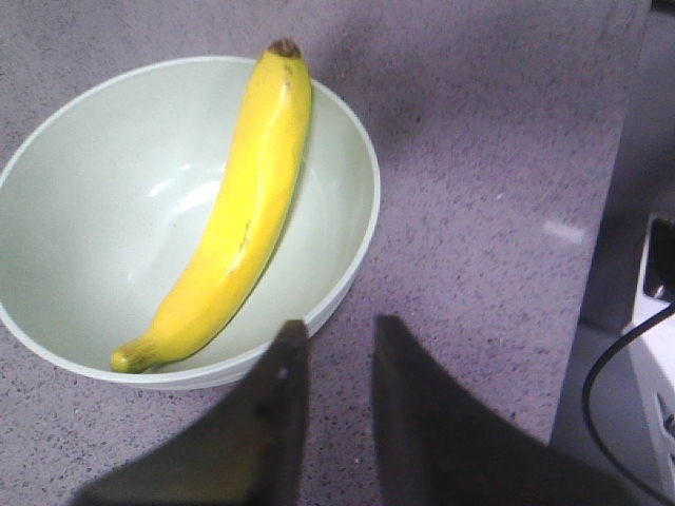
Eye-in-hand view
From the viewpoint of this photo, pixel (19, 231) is 26.1 centimetres away.
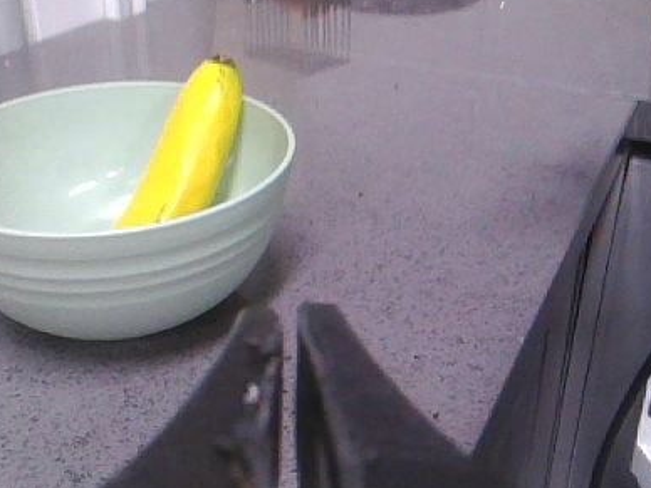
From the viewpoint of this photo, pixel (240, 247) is 40.8 centimetres away.
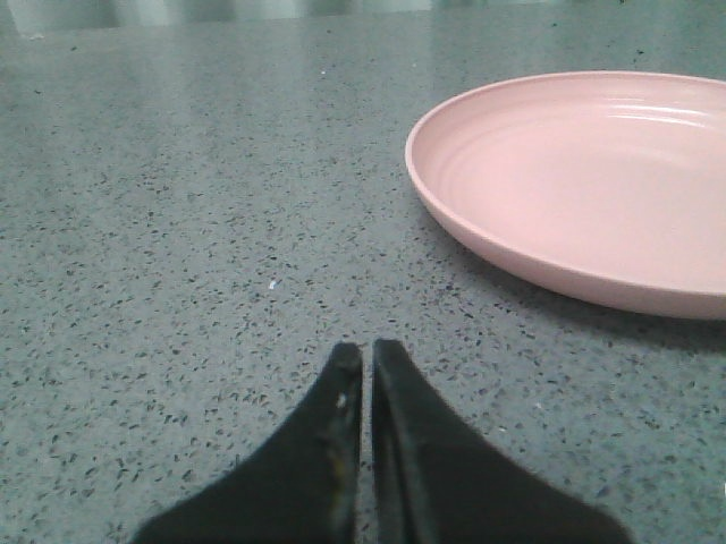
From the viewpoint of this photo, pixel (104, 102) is 40.8 centimetres away.
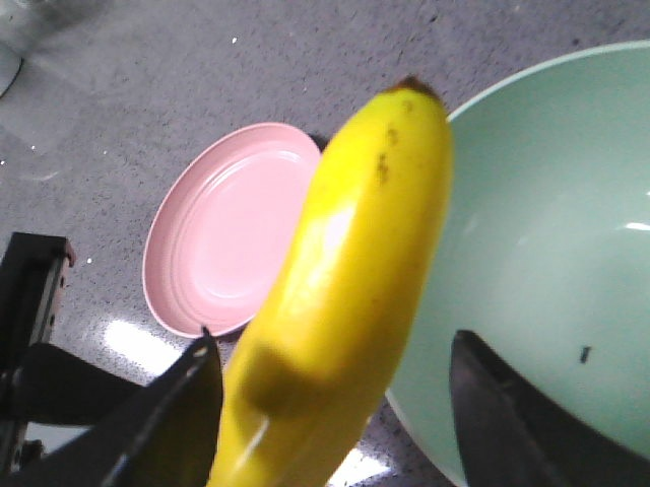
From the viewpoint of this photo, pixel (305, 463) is 11.7 centimetres away.
